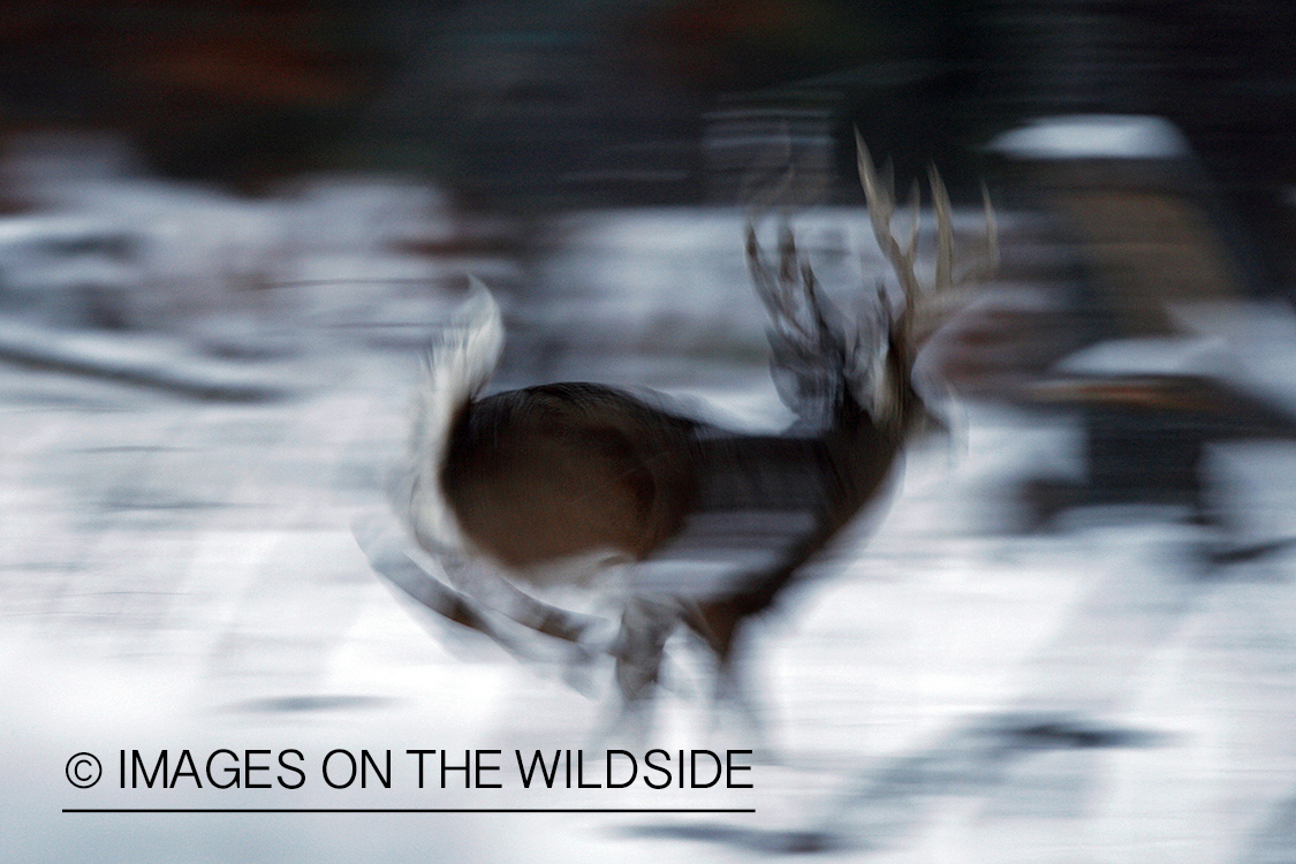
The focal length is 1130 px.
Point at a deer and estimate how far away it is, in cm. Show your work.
Position in the image: (662, 469)
Edge pixels: (408, 593), (994, 262)
Span in pixels = √((994 − 408)² + (593 − 262)²) = 673 px
True span ≈ 125.0 cm
Depth = focal length × true span / span in pixels = 1130 × 125.0 / 673 = 209.9 cm
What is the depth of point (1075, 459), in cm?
216.8
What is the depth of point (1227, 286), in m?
2.19
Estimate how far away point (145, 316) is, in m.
2.02
